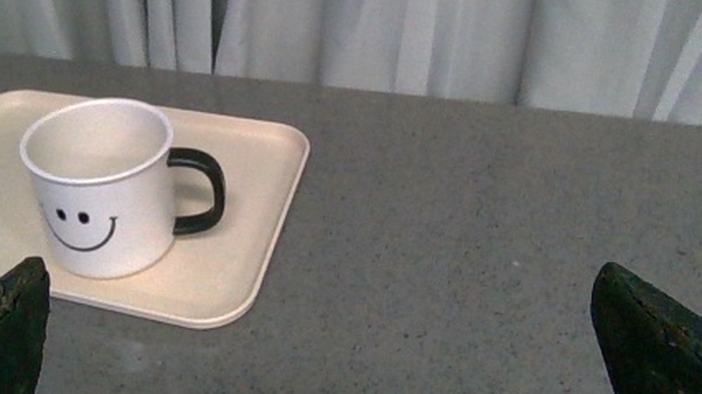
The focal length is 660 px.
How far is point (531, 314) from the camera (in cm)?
40.4
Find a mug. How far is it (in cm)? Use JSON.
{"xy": [96, 157], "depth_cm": 46.9}
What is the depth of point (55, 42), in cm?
71.5
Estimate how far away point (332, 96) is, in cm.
64.8
